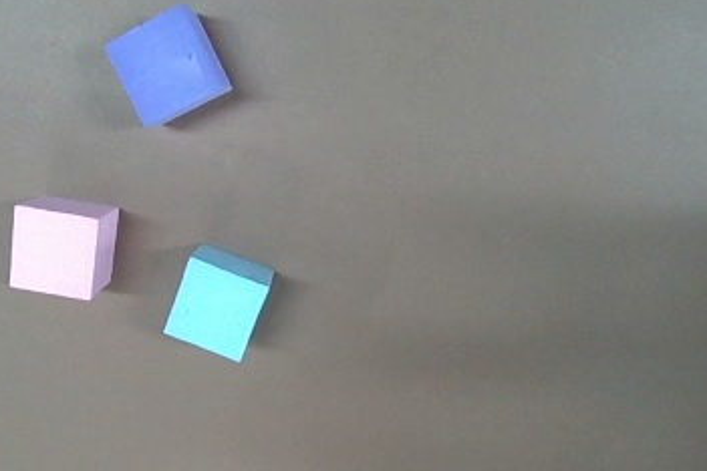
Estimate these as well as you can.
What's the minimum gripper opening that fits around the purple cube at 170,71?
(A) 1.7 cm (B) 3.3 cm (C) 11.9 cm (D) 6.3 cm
(D) 6.3 cm

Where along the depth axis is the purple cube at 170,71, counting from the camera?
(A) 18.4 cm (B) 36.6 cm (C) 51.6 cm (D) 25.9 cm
(C) 51.6 cm

